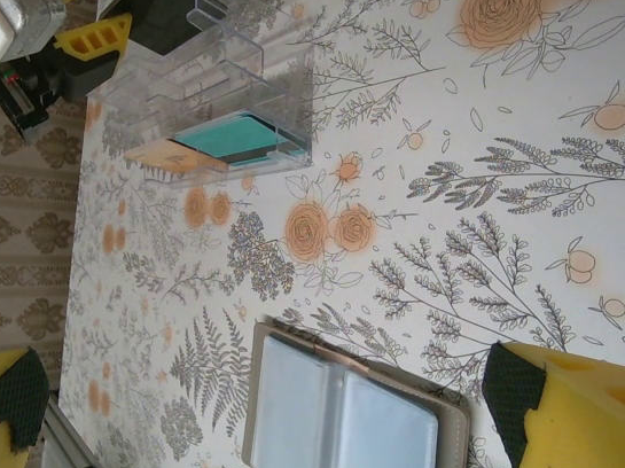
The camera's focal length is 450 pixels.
(1) How far must I translate sideways so my jaws align with the card holder seen at column 350, row 421 (inches)? Roughly is fine.
Solution: right: 2
(2) In the approach direction, what's the distance between the fingertips and the card holder seen at column 350, row 421 (inches)? Roughly is fine.
Solution: 4
